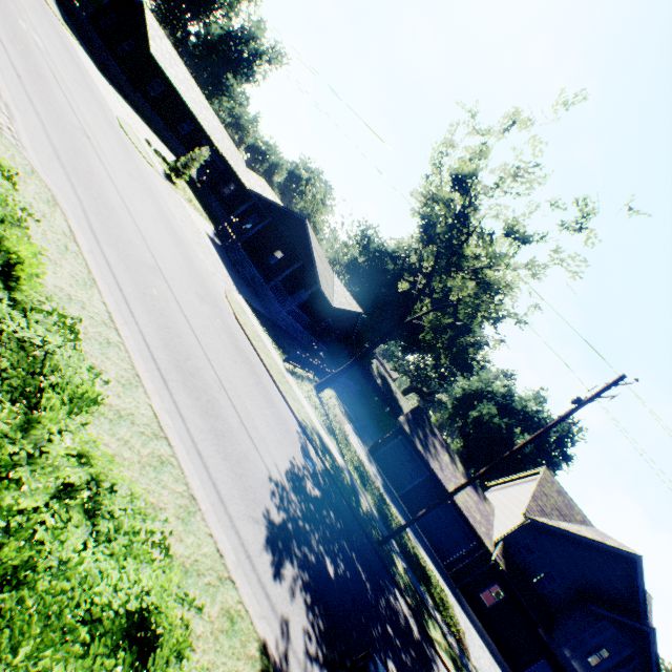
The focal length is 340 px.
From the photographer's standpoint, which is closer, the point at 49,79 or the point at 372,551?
the point at 372,551

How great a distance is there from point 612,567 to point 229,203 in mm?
43630

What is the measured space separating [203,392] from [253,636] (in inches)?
215

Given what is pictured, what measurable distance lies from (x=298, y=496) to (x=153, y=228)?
12147mm

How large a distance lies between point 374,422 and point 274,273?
85.7 ft

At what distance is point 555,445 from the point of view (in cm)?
6112

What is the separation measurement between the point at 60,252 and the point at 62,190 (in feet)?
11.0

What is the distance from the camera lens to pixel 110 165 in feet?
47.4

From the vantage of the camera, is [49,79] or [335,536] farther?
[49,79]

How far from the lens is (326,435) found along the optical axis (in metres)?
17.6

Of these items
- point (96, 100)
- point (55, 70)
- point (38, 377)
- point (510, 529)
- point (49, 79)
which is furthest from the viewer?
point (510, 529)

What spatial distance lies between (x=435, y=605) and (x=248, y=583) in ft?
46.6

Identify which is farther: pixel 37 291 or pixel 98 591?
pixel 37 291

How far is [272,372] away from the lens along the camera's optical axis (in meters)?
16.1

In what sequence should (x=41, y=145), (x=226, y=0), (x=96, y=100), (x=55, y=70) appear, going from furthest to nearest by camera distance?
1. (x=226, y=0)
2. (x=96, y=100)
3. (x=55, y=70)
4. (x=41, y=145)

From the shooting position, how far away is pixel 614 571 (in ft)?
73.4

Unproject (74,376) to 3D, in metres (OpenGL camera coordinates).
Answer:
(-2.40, -0.37, -3.08)

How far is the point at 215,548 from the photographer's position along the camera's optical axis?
5746 millimetres

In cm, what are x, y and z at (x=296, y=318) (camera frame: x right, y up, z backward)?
(-334, 147, -2848)

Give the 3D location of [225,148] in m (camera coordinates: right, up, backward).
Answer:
(-14.73, 24.93, -44.69)

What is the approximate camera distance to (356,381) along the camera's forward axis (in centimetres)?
4906

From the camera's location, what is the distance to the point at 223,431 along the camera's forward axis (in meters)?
8.69

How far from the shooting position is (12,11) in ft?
52.6
